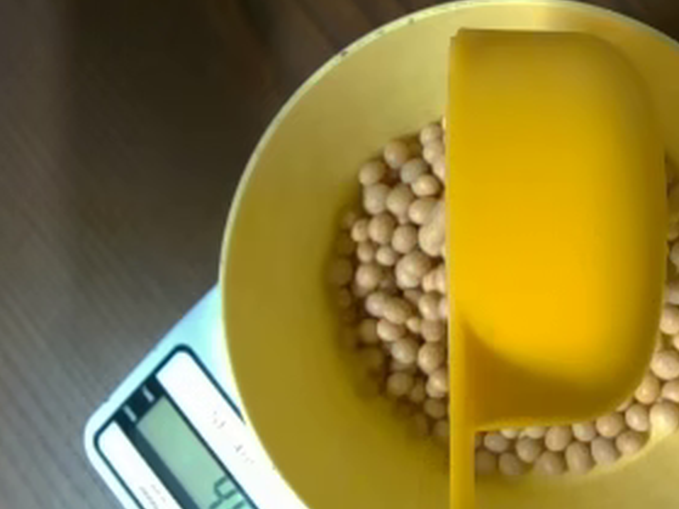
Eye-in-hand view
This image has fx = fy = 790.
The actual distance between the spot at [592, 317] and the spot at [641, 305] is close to 8 mm.
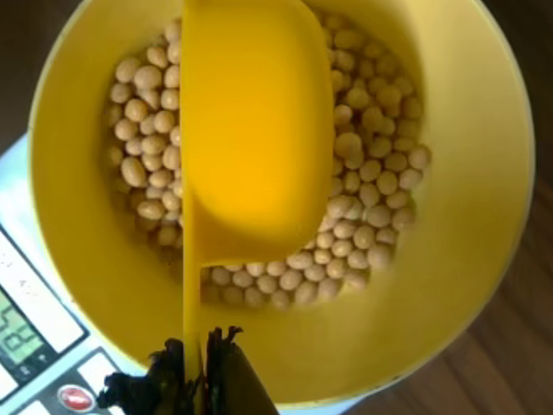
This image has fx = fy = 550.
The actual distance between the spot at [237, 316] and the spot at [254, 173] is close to 81 mm.
